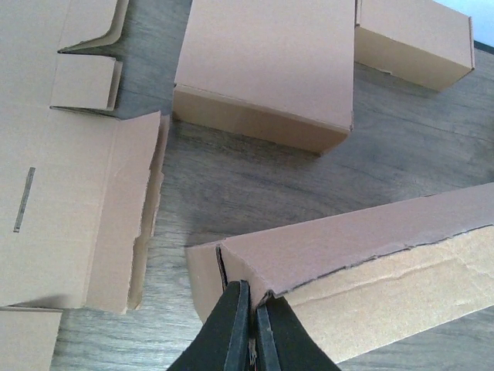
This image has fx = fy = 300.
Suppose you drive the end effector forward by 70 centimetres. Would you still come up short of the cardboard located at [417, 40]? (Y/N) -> N
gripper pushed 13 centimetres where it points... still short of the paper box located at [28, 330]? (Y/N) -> N
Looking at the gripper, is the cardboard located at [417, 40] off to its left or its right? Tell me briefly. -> Right, judging by the image.
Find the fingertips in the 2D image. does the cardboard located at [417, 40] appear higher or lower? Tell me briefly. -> In the 2D image, the cardboard located at [417, 40] appears higher than the fingertips.
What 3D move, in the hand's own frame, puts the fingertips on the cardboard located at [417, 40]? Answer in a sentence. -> It's 21.6 centimetres right, 8.2 centimetres up and 36.0 centimetres forward.
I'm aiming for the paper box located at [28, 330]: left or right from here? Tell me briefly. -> Left, that's it.
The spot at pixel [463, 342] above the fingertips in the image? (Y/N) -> N.
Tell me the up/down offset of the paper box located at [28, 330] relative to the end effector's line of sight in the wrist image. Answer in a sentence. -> Nudge it 12.8 centimetres down.
